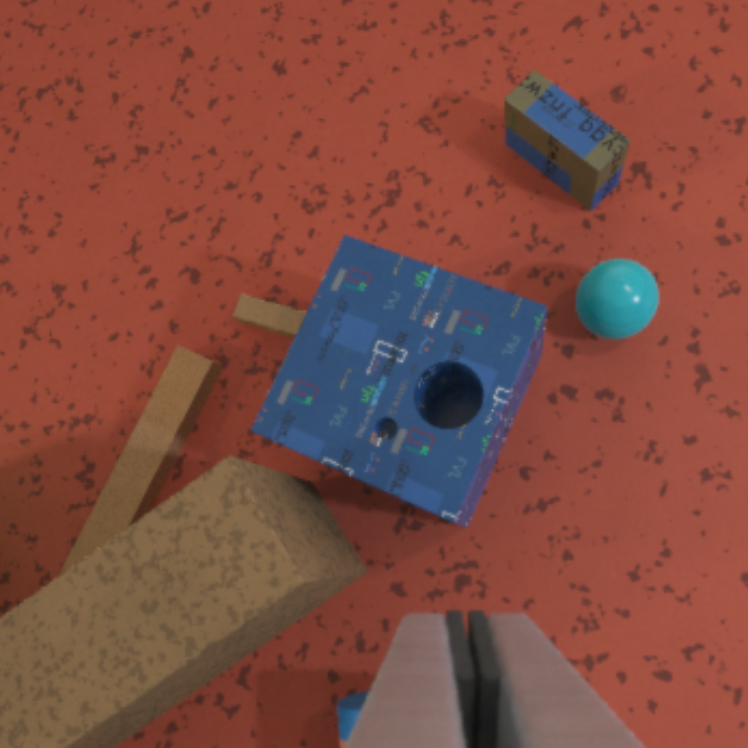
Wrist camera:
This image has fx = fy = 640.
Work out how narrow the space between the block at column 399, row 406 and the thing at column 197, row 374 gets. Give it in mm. ~73 millimetres.
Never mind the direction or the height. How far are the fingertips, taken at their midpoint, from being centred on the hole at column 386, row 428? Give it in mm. ~86 millimetres.
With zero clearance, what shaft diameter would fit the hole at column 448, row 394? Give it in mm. ~32 millimetres.
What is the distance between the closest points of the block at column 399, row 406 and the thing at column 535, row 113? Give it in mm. ~92 millimetres.
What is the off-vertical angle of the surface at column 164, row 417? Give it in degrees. ~90 degrees.
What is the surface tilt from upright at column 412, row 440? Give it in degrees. ~90 degrees.
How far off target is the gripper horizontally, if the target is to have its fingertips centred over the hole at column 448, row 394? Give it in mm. ~87 millimetres.
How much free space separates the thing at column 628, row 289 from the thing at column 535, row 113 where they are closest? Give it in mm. ~43 millimetres.
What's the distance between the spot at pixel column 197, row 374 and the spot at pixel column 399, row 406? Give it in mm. ~157 millimetres.
